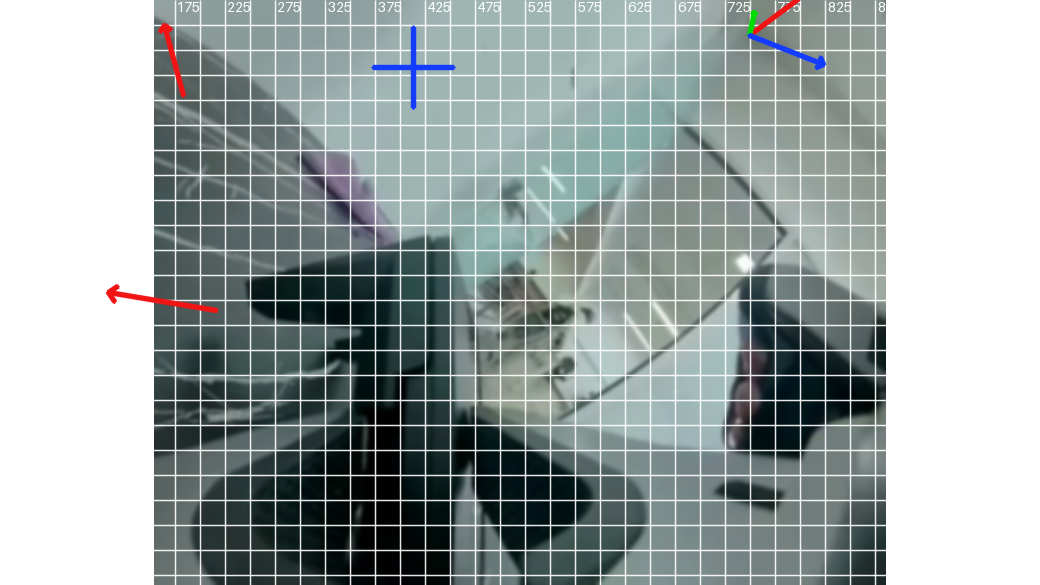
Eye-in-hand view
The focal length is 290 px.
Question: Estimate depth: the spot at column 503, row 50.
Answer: 604 mm.

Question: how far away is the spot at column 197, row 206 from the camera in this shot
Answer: 107 mm.

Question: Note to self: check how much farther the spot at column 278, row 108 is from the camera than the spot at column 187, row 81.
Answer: 197 mm.

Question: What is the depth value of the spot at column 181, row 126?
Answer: 108 mm.

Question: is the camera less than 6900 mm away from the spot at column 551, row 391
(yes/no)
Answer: Yes.

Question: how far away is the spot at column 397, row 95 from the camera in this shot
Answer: 523 mm.

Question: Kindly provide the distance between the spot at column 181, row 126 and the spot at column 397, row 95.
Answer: 515 mm.

